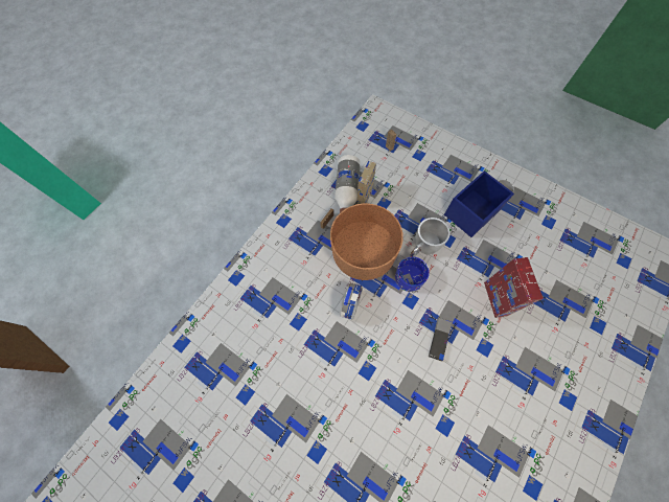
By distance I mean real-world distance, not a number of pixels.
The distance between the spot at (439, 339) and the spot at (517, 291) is 8.1 inches.
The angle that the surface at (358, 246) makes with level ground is 0°.
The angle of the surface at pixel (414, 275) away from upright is 89°.
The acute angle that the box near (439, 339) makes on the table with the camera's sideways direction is 70°.
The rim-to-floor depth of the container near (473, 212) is 3.2 inches.
